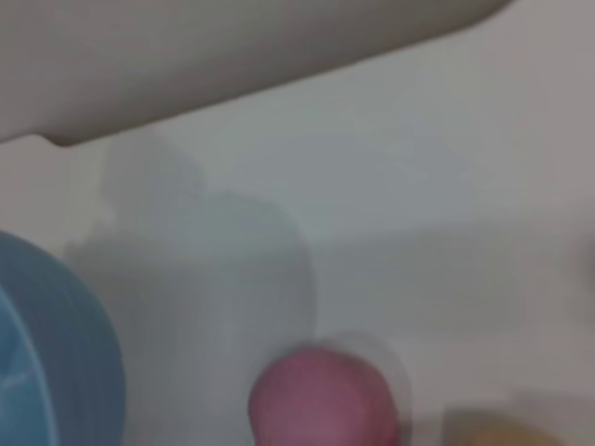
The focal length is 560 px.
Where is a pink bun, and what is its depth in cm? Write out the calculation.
Position in the image: (321, 400)
Edges: (250, 396), (391, 396)
Size in the image = 391 - 250 = 141 px
Actual size ~ 5.8 cm
Distance = focal length * actual size / size in the image = 560 * 5.8 / 141 = 23.0 cm
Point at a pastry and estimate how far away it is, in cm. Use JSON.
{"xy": [494, 429], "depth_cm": 21.7}
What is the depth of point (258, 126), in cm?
34.3
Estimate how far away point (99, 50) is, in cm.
36.1
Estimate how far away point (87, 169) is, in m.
0.410
